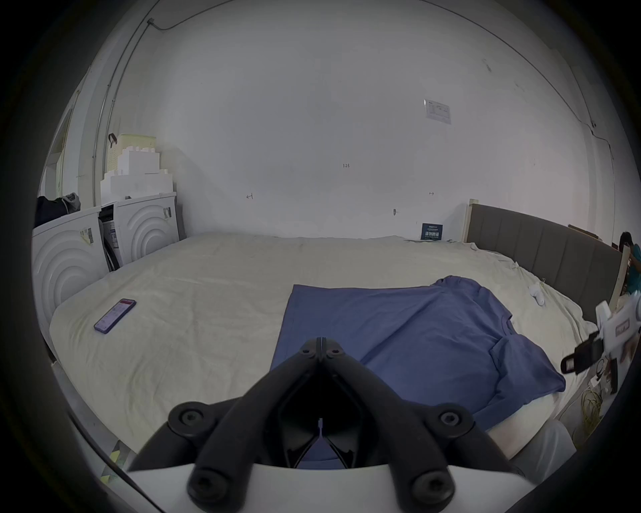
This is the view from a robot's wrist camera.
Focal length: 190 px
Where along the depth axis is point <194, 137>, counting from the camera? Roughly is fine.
About 104 cm
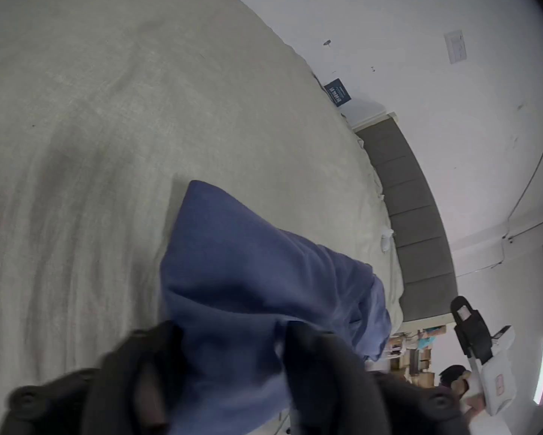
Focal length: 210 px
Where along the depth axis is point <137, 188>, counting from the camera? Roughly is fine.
About 10 cm
